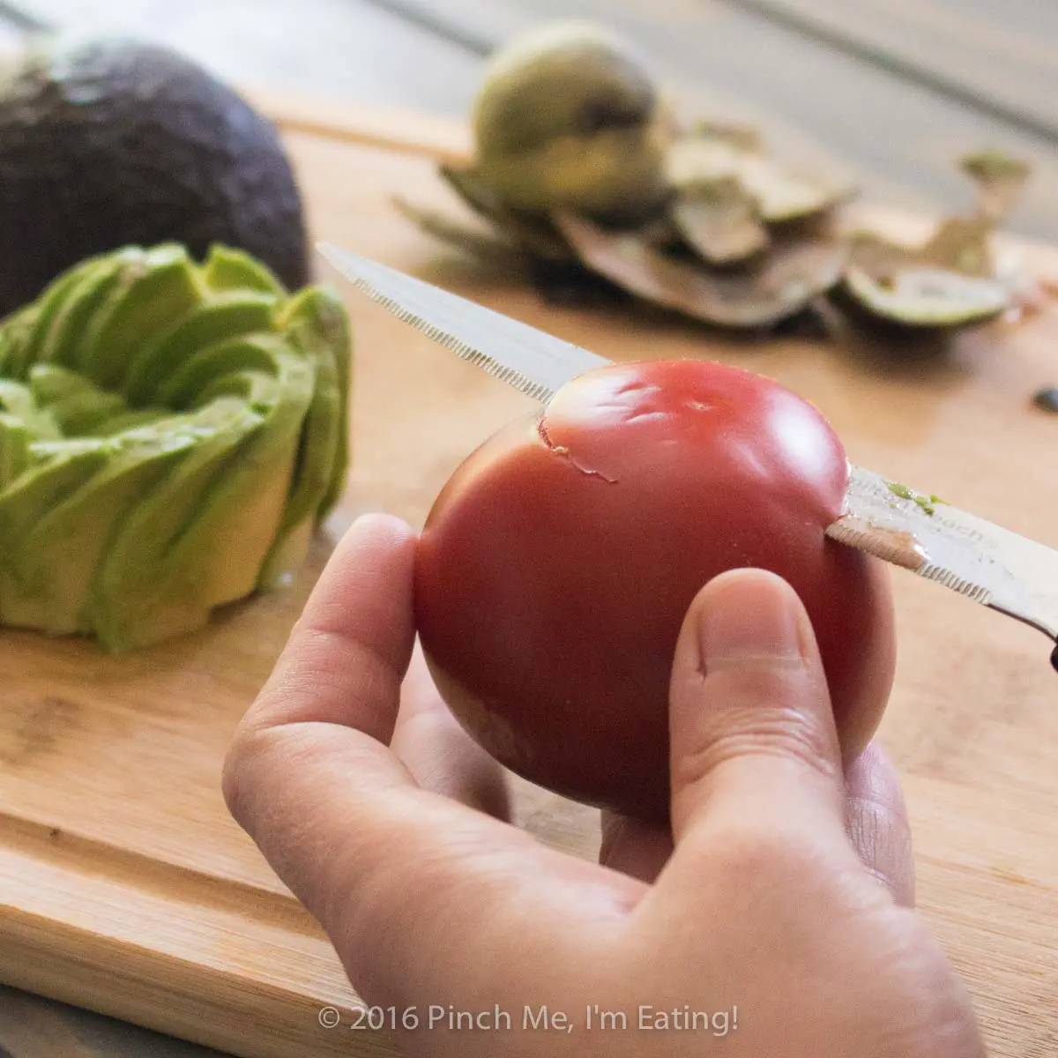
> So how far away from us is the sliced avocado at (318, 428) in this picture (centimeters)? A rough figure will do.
I'd estimate 34 cm.
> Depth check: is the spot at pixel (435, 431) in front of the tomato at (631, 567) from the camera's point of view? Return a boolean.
False
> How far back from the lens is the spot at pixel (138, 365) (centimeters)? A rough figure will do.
Looks like 35 cm.
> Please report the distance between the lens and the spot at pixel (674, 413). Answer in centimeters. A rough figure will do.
Approximately 24 cm.
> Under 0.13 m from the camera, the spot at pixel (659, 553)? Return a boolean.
False
